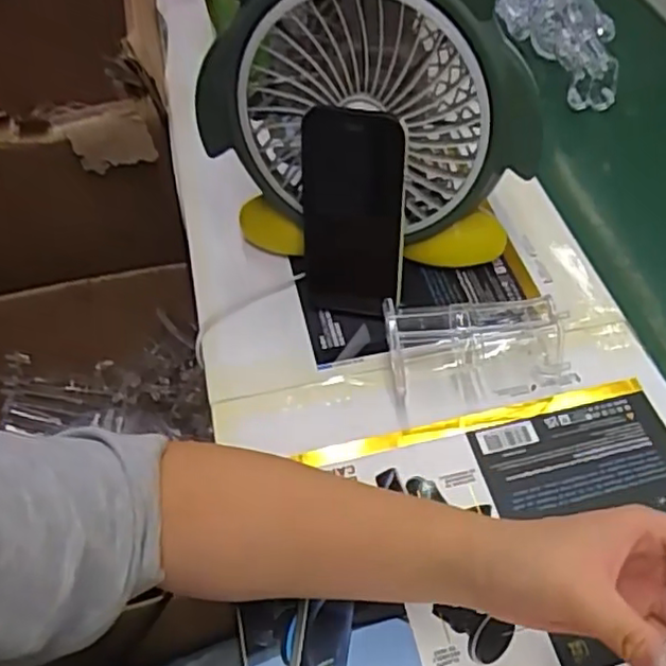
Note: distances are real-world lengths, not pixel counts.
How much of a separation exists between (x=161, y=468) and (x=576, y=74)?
637 mm

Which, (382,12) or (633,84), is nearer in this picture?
(382,12)

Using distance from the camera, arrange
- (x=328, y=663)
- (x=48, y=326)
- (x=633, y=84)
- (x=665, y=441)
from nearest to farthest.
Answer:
1. (x=328, y=663)
2. (x=665, y=441)
3. (x=633, y=84)
4. (x=48, y=326)

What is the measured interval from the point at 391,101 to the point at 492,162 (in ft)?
0.300

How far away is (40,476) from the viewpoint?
0.334 meters

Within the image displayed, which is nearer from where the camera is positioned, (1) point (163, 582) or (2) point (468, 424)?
(1) point (163, 582)

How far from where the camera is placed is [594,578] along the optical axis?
0.909 ft

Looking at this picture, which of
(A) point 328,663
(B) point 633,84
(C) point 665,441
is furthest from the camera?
(B) point 633,84

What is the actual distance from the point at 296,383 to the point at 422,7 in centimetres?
27.3

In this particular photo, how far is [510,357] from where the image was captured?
495 mm

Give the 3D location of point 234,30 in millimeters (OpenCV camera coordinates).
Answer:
(-64, -210, 544)

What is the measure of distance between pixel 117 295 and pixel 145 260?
55mm

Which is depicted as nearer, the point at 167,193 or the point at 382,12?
the point at 382,12

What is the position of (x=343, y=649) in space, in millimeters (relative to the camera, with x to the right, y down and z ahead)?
(6, 186, 383)

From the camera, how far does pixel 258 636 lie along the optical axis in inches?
15.44

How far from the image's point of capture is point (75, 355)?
875 mm

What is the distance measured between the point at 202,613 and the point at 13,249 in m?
0.470

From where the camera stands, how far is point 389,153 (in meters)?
0.534

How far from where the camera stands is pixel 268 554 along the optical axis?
0.371 meters

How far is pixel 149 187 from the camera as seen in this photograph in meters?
0.822

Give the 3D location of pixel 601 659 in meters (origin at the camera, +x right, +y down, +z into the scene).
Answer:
(0.156, 0.190, 0.359)

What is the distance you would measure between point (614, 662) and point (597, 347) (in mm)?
253

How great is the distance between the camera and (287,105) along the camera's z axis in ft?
1.843
